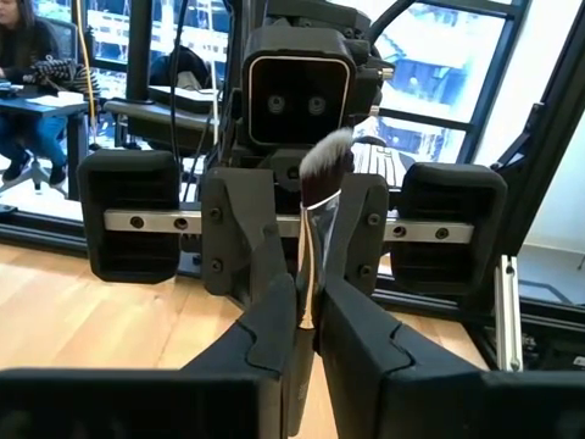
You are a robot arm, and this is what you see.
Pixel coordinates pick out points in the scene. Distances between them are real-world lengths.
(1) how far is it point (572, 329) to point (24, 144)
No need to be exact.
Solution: 2.7m
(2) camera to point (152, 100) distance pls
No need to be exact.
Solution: 0.9m
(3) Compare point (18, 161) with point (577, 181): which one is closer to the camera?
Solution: point (18, 161)
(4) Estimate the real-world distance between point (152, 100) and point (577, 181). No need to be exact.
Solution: 3.2m
